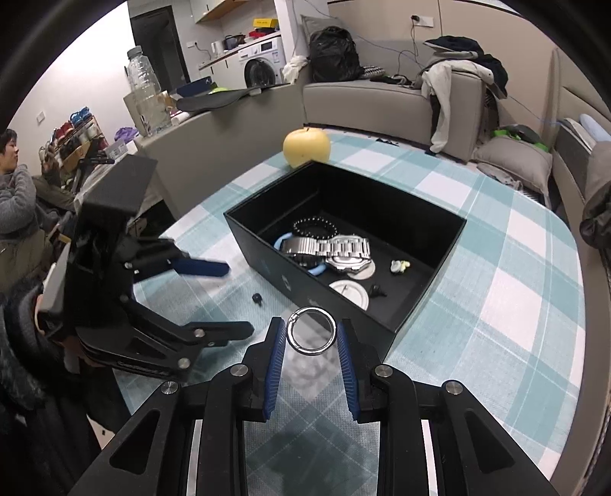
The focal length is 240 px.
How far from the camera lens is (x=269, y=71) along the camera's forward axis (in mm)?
1522

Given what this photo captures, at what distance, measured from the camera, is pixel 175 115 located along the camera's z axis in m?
0.346

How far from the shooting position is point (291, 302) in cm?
21.5

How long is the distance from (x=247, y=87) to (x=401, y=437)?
2.637 m

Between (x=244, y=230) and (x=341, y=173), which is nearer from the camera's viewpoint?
(x=244, y=230)

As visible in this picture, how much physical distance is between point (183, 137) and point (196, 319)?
1.075 feet

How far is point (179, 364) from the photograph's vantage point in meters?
0.117

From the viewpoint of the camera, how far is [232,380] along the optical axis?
7.0 centimetres

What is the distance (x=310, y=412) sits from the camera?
151 mm

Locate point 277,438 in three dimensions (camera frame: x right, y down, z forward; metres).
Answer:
(-0.026, 0.129, 0.139)

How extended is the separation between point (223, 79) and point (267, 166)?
270.7cm

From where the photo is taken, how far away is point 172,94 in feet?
3.155

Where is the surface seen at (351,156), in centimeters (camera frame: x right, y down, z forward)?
(7.1, -19.7, 39.4)

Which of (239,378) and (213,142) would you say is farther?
(213,142)

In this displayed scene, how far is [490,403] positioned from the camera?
0.404ft

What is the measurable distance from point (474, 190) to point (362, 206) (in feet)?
0.726

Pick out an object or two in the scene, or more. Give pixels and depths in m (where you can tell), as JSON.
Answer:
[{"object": "silver ring", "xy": [310, 331]}, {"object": "black box", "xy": [382, 327], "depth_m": 0.116}, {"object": "yellow apple", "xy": [307, 146], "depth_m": 0.317}, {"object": "steel watch", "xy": [340, 249], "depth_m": 0.223}, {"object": "blue band", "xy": [317, 269]}, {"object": "bead bracelet", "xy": [315, 226]}]

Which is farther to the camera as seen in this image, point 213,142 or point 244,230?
point 213,142
